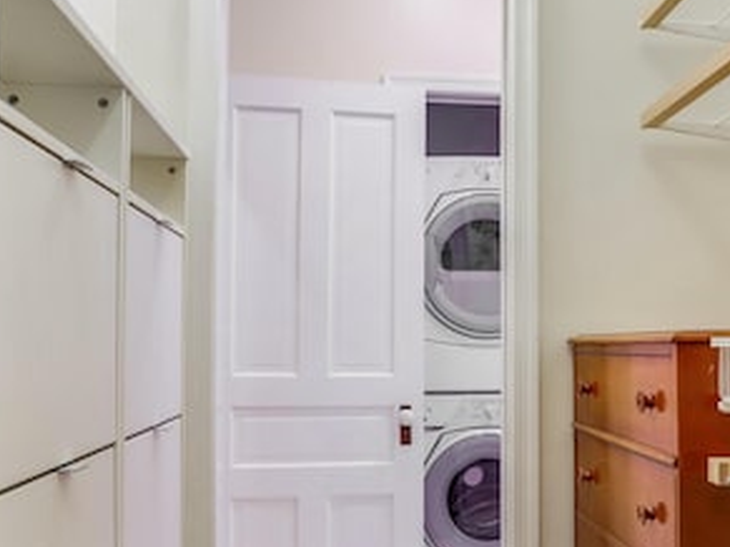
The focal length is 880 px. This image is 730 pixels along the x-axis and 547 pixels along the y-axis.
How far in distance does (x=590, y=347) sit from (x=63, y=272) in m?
1.13

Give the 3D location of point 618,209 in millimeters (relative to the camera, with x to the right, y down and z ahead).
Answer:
(636, -162, 2147)

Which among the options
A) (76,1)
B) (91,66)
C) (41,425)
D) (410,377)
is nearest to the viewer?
(41,425)

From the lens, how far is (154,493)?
6.11 feet

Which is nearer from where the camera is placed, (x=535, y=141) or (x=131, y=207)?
(x=131, y=207)

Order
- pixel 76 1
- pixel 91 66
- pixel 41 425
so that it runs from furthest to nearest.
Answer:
pixel 76 1 → pixel 91 66 → pixel 41 425

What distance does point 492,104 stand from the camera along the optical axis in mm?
3639

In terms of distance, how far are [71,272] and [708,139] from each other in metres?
1.53

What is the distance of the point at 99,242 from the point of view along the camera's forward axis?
1481 millimetres

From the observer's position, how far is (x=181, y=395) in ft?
7.07

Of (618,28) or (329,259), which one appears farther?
(329,259)

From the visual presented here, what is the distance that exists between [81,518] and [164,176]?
102 centimetres

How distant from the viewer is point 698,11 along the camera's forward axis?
2.18 metres

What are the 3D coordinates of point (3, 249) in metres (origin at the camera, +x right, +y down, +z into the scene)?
(-0.39, -0.03, 1.09)

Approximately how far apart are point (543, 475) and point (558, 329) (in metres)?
0.36

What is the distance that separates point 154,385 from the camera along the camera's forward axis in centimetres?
188

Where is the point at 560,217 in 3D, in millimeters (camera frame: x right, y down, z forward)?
(487, -141, 2148)

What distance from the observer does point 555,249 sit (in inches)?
84.3

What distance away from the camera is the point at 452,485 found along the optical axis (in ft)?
11.4

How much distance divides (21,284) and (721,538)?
3.57 feet

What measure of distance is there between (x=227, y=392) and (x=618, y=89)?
1651 millimetres

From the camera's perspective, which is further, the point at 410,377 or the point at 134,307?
the point at 410,377

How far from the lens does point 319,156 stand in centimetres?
319
